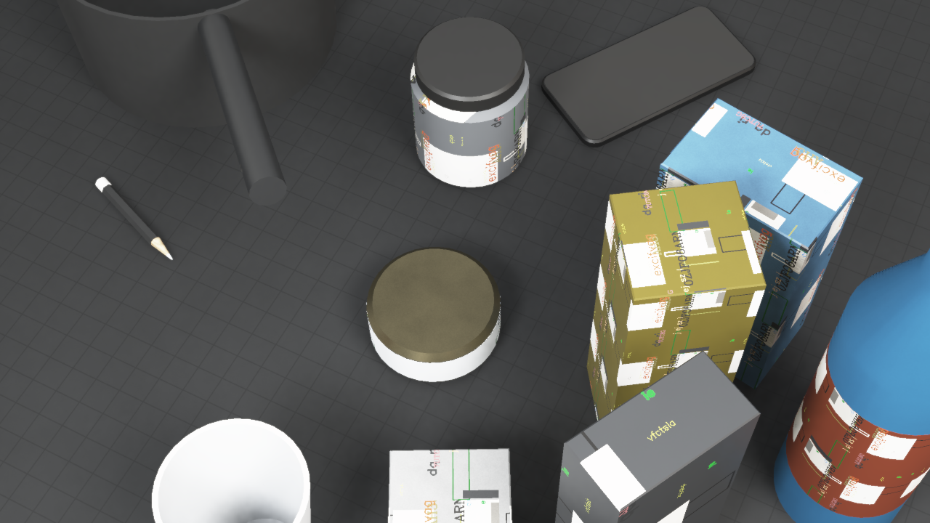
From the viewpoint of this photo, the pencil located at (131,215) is 89cm away.
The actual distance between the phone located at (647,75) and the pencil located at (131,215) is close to 38cm.
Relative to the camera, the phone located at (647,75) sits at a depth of 94cm.
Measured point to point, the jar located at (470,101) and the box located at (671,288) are 24cm apart.
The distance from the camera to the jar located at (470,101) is 82cm.
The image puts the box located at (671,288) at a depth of 63cm.
